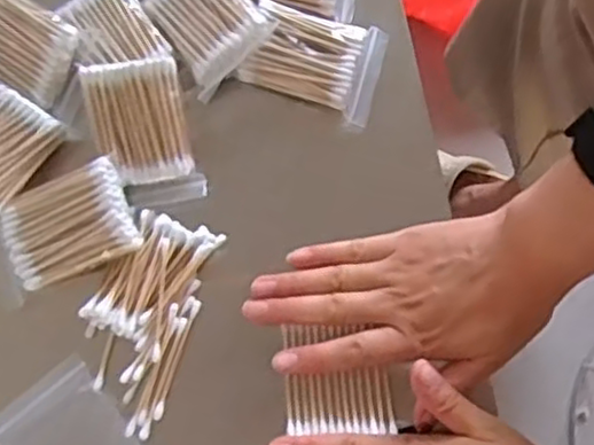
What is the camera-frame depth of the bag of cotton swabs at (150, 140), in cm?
48.5
